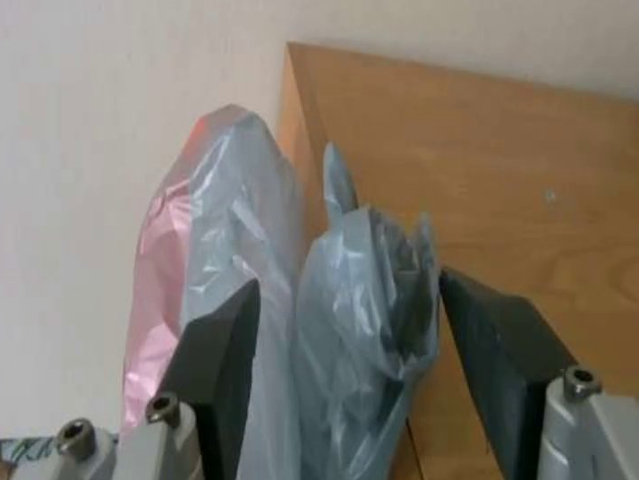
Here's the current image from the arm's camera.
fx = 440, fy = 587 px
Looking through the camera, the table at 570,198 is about 0.295 m away.
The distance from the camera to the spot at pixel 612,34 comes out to 0.446 m.
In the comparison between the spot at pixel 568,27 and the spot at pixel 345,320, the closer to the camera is the spot at pixel 345,320.
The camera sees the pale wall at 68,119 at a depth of 0.390 m.
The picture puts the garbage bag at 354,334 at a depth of 0.118 m.
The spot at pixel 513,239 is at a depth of 0.249 m.
